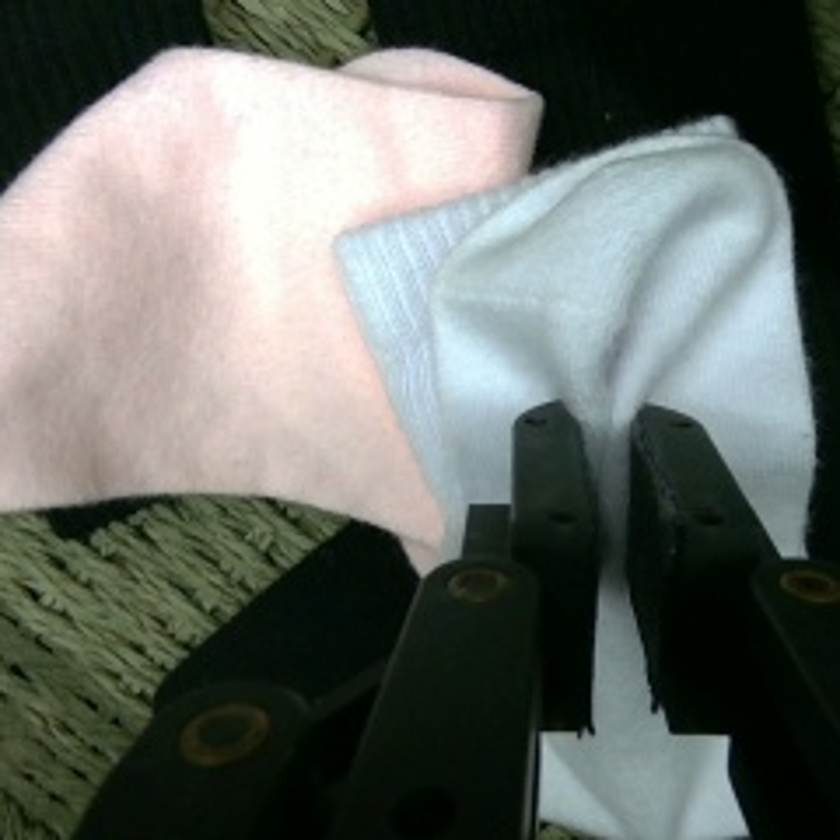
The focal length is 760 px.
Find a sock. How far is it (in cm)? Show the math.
Position in the image: (124, 358)
Edge pixels: (163, 492), (191, 49)
Span in pixels = √((191 - 163)² + (492 - 49)²) = 444 px
Physical span ≈ 7.7 cm
Depth = focal length × physical span / span in pixels = 760 × 7.7 / 444 = 13.2 cm
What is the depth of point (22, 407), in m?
0.122
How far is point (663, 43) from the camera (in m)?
0.130
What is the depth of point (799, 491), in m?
0.121
